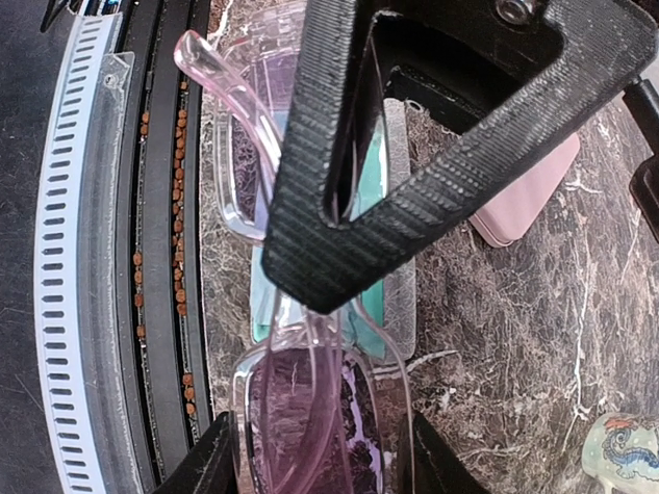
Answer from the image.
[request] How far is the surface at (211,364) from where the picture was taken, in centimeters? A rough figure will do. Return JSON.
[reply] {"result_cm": 22}
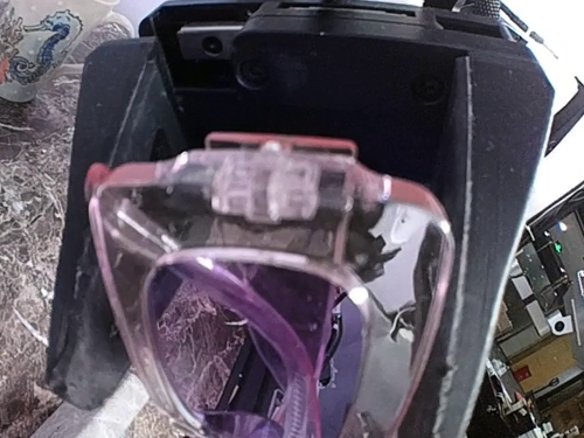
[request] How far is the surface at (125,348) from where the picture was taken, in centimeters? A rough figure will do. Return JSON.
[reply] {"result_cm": 7}
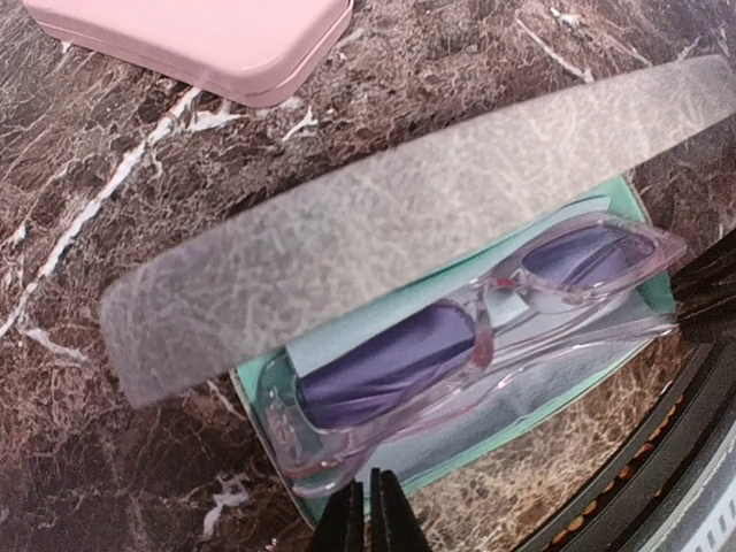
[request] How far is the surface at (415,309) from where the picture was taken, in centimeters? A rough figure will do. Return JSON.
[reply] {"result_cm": 10}
